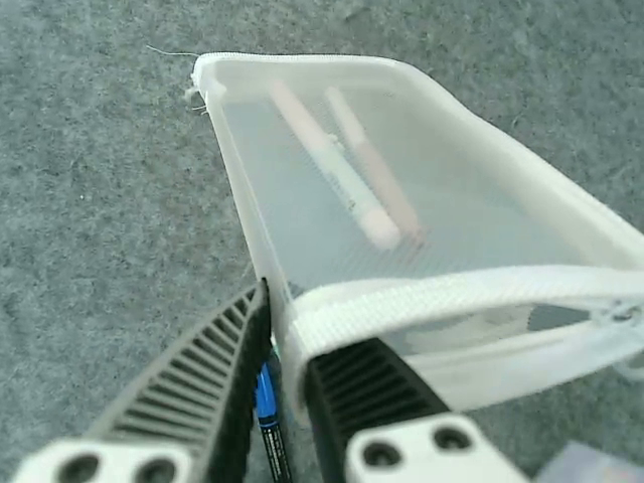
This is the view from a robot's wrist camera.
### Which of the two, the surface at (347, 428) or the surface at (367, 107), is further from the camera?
the surface at (367, 107)

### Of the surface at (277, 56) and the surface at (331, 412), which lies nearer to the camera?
the surface at (331, 412)

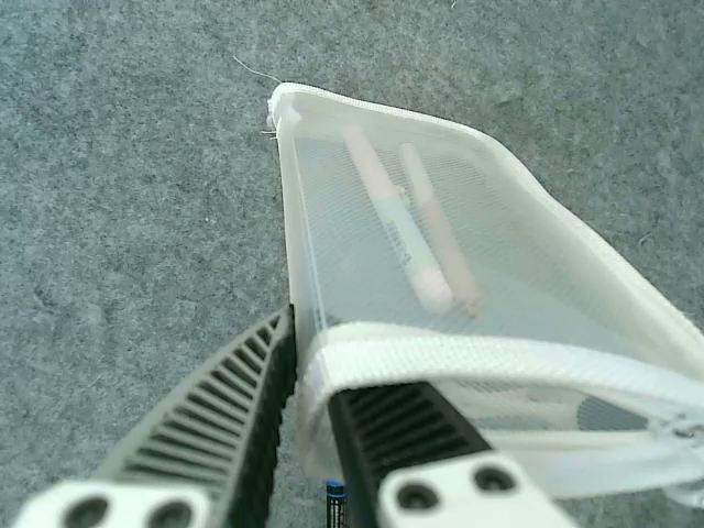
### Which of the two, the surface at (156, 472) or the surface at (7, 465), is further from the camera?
the surface at (7, 465)

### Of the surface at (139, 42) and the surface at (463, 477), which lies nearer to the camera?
the surface at (463, 477)

